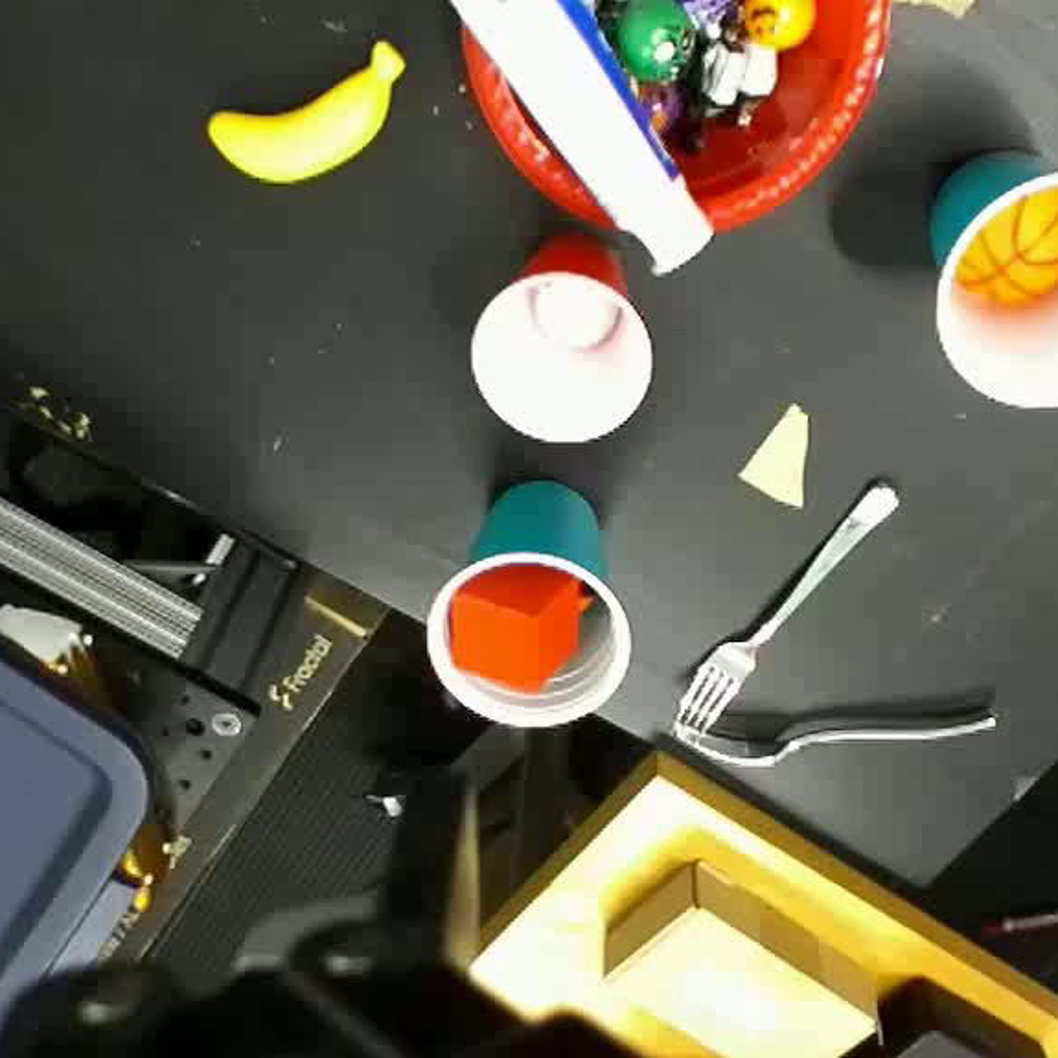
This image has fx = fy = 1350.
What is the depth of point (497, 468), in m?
0.73
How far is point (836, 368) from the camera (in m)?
0.70
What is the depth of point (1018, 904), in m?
1.91
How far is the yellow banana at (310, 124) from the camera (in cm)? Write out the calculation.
Actual size ≈ 8.2 cm
Opposite edges: (228, 161), (390, 89)
Size in pixels = √((390 - 228)² + (161 - 89)²) = 177 px
Distance = focal length × actual size / size in pixels = 1350 × 8.2 / 177 = 62.5 cm
